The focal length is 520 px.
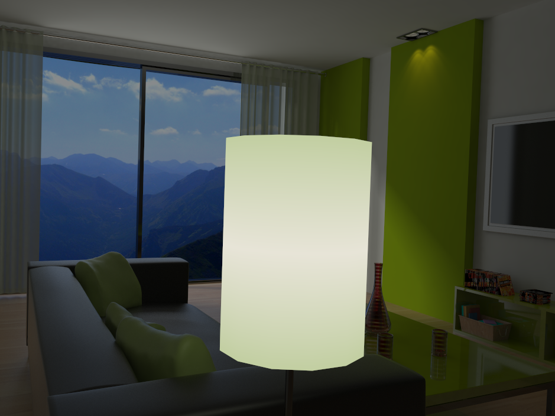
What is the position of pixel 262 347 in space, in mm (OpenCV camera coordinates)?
(-26, 239, 897)

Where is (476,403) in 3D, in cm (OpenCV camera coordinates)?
(83, 82, 222)

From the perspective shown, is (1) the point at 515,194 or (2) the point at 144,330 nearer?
(2) the point at 144,330

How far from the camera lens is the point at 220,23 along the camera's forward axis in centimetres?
479

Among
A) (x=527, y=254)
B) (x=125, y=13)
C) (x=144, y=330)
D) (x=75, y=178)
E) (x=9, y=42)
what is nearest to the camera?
(x=144, y=330)

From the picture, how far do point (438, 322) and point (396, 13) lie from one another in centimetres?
269

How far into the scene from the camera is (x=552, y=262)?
3.91m

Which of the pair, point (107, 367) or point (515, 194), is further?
point (515, 194)

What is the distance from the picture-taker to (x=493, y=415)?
2.76m

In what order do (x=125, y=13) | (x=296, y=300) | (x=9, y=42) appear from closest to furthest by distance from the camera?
(x=296, y=300) → (x=125, y=13) → (x=9, y=42)

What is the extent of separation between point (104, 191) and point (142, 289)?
8610mm

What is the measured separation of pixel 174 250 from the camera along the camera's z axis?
12075 mm

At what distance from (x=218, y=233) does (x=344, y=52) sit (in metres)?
7.21

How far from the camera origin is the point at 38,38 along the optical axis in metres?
5.07

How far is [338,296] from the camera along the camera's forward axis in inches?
35.6

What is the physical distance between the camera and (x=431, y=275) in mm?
4878

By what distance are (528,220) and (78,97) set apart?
9737mm

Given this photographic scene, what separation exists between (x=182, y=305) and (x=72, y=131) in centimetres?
889

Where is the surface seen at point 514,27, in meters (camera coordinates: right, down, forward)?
(1.90, -1.45, 4.22)

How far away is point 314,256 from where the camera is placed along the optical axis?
0.88 m

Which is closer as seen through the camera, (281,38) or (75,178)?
(281,38)

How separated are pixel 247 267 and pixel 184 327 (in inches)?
81.7

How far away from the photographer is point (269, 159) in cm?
88
